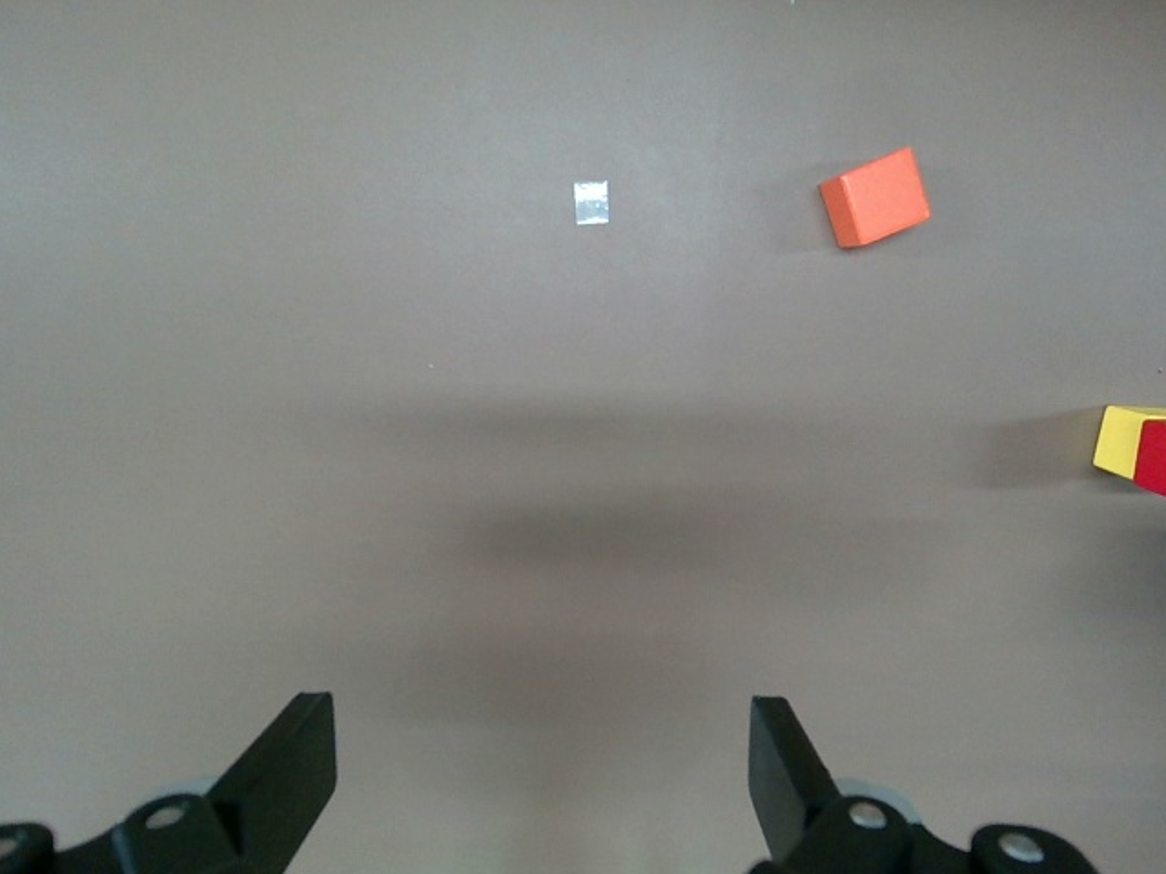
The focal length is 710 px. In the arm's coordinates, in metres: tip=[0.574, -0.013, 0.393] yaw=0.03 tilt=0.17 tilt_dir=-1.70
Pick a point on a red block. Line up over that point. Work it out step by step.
Red block: pixel (877, 199)
Where the gripper would land: (588, 395)
Error right in the image ~ 0.196 m
Error up in the image ~ 0.139 m
Image right, in the arm's axes = (cos(yaw), sin(yaw)) = (cos(0.03), sin(0.03)) = (1.000, 0.030)
Image up, in the arm's axes = (-sin(yaw), cos(yaw)) = (-0.030, 1.000)
Move = error right * image right + error up * image up = 0.196 * (1.000, 0.030) + 0.139 * (-0.030, 1.000) = (0.192, 0.145) m
Target = tip + move = (0.574, -0.013) + (0.192, 0.145) = (0.766, 0.132) m
Length of the move = sqrt(0.192**2 + 0.145**2) = 0.241 m
Lined up before the move (within 0.02 m)? 0.241 >= 0.02, so no
